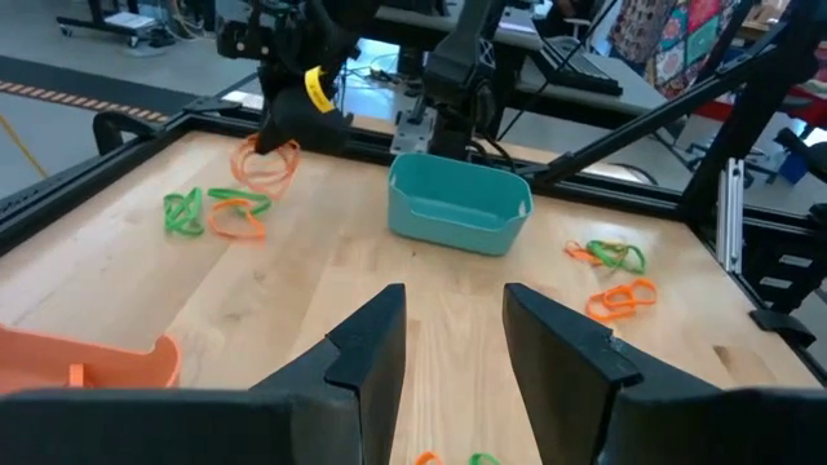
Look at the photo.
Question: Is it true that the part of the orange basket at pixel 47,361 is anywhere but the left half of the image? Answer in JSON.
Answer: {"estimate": "no"}

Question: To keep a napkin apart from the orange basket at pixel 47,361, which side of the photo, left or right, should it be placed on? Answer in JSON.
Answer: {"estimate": "right"}

